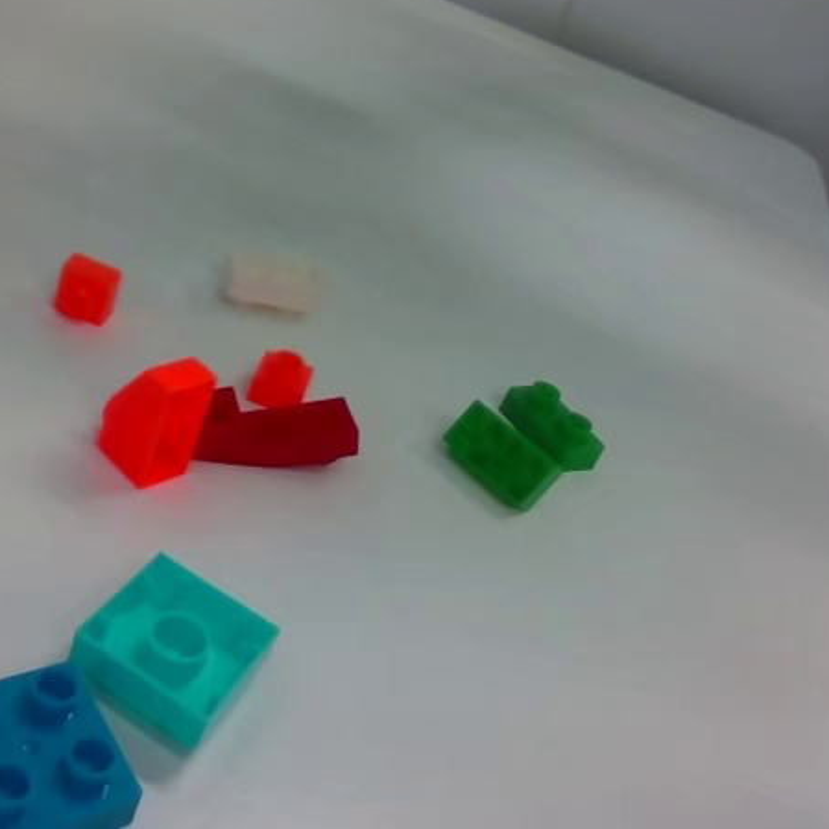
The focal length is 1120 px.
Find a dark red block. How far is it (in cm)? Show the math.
Location: (312, 432)
Edges: (204, 432), (357, 432)
Span in the image = 357 − 204 = 153 px
Physical span ≈ 4.3 cm
Distance from the camera = focal length × physical span ÷ span in the image = 1120 × 4.3 ÷ 153 = 31.5 cm
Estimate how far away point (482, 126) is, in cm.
60.5
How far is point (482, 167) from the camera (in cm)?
55.3
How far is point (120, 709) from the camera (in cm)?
22.3
